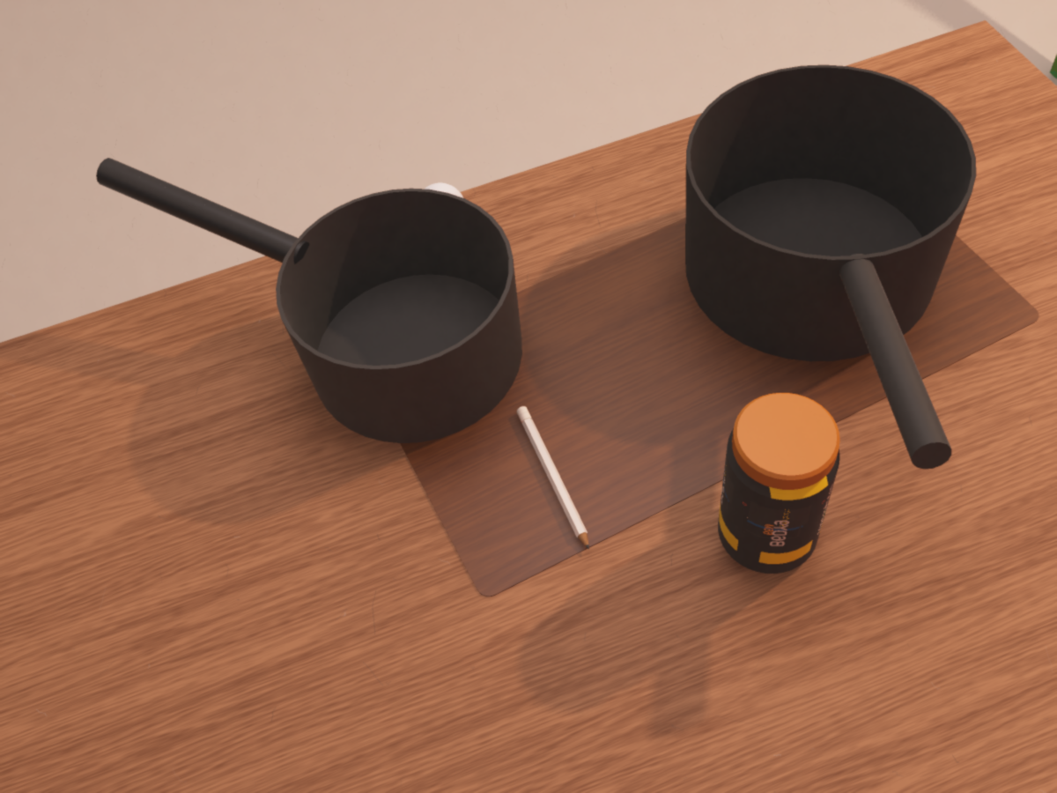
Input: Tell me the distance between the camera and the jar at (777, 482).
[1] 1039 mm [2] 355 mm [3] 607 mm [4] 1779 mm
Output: [3]
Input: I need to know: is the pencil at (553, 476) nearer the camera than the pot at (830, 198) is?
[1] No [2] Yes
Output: [2]
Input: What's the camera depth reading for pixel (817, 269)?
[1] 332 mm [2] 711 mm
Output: [2]
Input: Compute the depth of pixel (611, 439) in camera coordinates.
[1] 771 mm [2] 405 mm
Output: [1]
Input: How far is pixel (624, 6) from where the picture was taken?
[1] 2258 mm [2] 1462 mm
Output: [1]
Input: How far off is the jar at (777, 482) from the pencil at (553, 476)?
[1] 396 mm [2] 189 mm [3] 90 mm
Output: [2]
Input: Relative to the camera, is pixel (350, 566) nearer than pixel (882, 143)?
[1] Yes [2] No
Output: [1]
